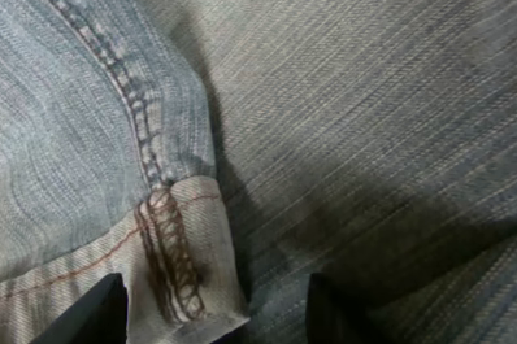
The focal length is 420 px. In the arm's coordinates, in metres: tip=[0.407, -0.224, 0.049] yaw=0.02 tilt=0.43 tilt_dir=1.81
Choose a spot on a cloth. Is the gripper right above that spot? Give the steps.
Cloth: at (311, 55)
Going straight down, the gripper lands at: (215, 294)
Gap right in the picture ~ 0.020 m
Gap up in the picture ~ 0.055 m
Picture right, in the arm's axes = (cos(yaw), sin(yaw)) = (cos(0.02), sin(0.02)) = (1.000, 0.020)
Picture up, in the arm's axes = (-sin(yaw), cos(yaw)) = (-0.020, 1.000)
Move = gap right * picture right + gap up * picture up = 0.020 * (1.000, 0.020) + 0.055 * (-0.020, 1.000) = (0.019, 0.055) m
Goal = tip + move = (0.407, -0.224) + (0.019, 0.055) = (0.426, -0.169) m
Distance to move = sqrt(0.019**2 + 0.055**2) = 0.058 m
Lined up (within 0.02 m)? 0.058 >= 0.02, so no
